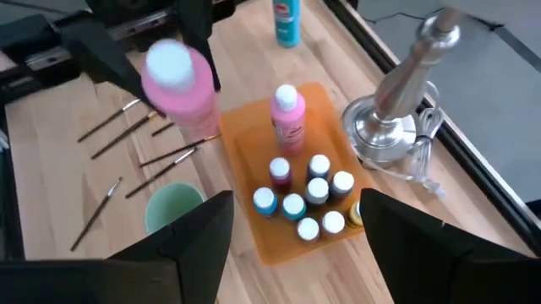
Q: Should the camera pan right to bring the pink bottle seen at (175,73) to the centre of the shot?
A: no
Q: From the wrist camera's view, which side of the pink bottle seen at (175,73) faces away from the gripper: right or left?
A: left
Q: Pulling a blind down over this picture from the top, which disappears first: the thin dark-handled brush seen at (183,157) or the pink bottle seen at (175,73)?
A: the pink bottle
